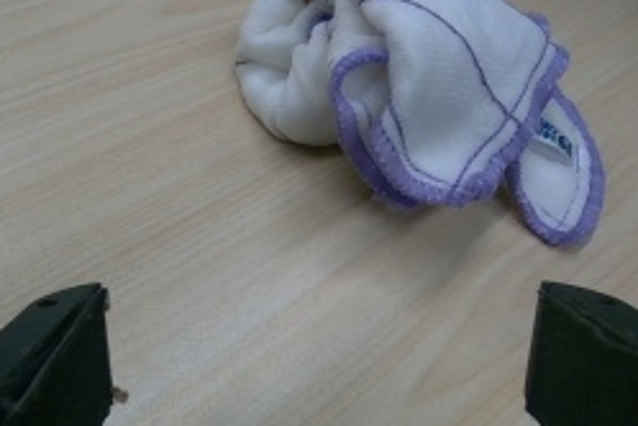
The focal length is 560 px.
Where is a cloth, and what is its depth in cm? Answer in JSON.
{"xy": [395, 65], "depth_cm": 15.8}
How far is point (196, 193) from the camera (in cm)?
17.8
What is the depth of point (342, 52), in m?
0.17
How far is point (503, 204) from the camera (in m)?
0.20
